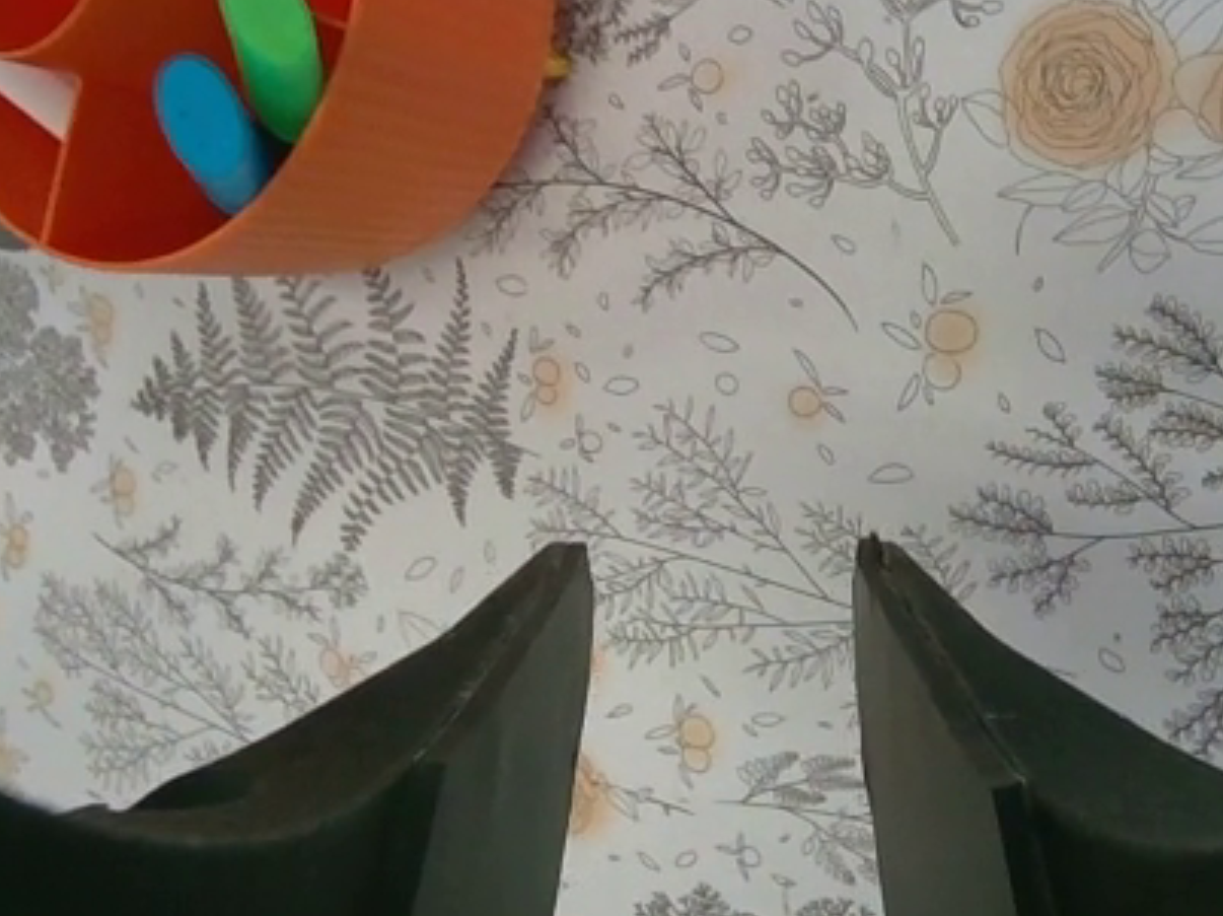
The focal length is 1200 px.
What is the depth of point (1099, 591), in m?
0.286
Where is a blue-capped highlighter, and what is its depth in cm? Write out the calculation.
Pixel: (214, 135)
Opposite edges: (176, 155), (246, 106)
Size in pixels = √((246 - 176)² + (155 - 106)²) = 85 px
Actual size ≈ 1.7 cm
Distance from the camera = focal length × actual size / size in pixels = 1200 × 1.7 / 85 = 24.0 cm
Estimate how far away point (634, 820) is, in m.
0.342
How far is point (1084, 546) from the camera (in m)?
0.286
